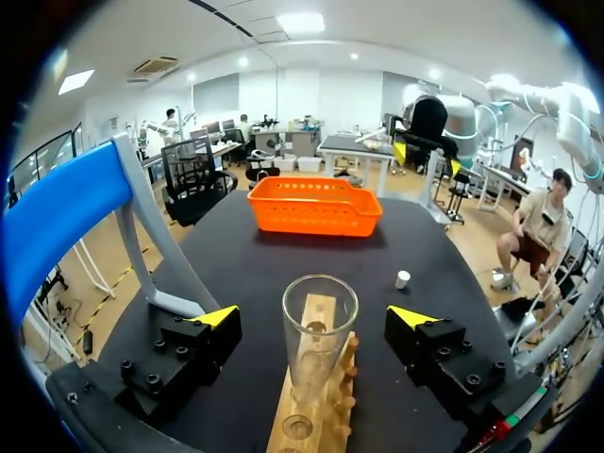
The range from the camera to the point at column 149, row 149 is 325 centimeters.
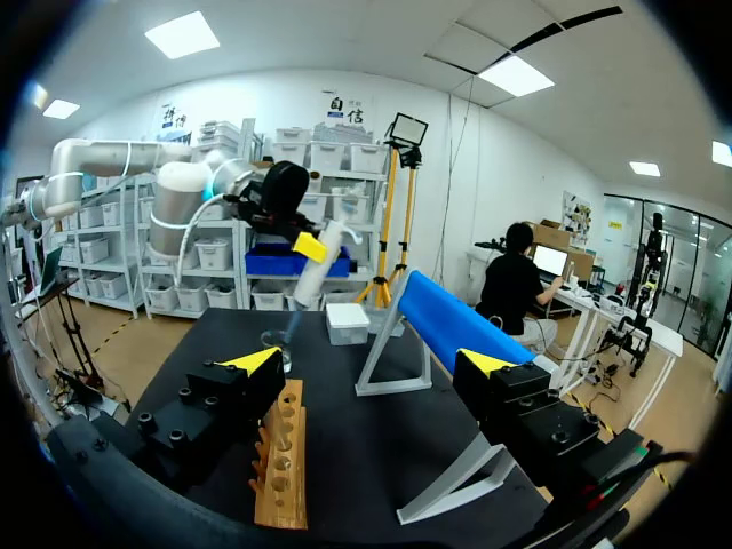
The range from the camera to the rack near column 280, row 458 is 20 centimeters.
